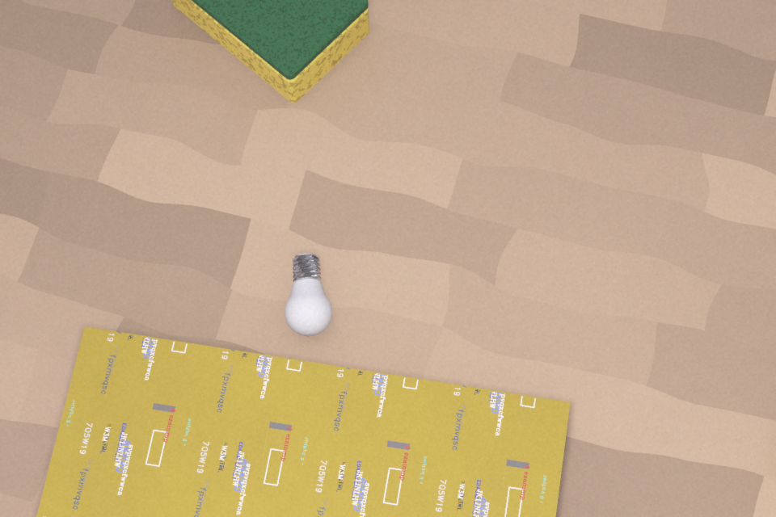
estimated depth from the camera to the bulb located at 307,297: 73.8 cm
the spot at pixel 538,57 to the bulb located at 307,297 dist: 18.8 cm
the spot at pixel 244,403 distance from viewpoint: 71.5 cm
